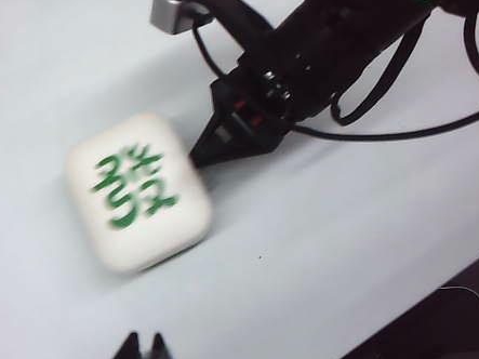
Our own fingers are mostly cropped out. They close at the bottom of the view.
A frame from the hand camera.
**How far do I shift left or right to line up with the foam mahjong at 140,189? Give it in cm.**
Roughly 2.8cm to the left.

**Forward distance along the tool axis, fingertips to the foam mahjong at 140,189? Give it in cm.**
It's 21.7cm.

